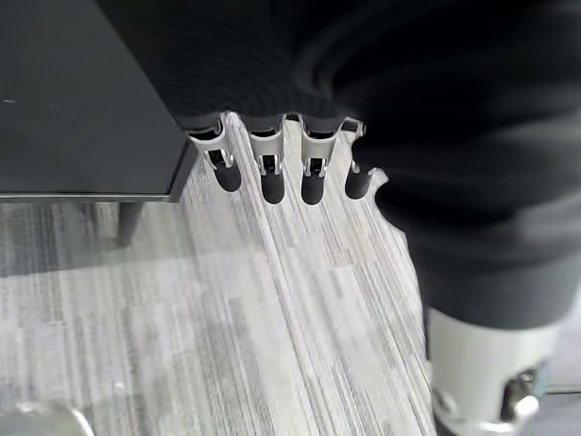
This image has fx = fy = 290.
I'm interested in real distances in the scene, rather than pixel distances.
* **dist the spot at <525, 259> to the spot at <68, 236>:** 26.1 in
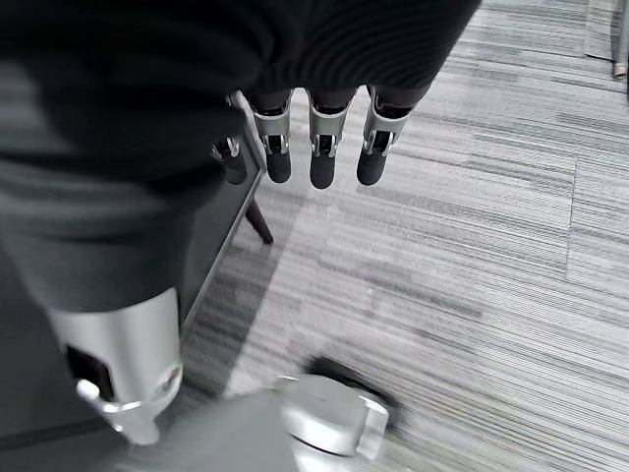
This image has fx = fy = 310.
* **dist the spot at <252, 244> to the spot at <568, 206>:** 26.0 in
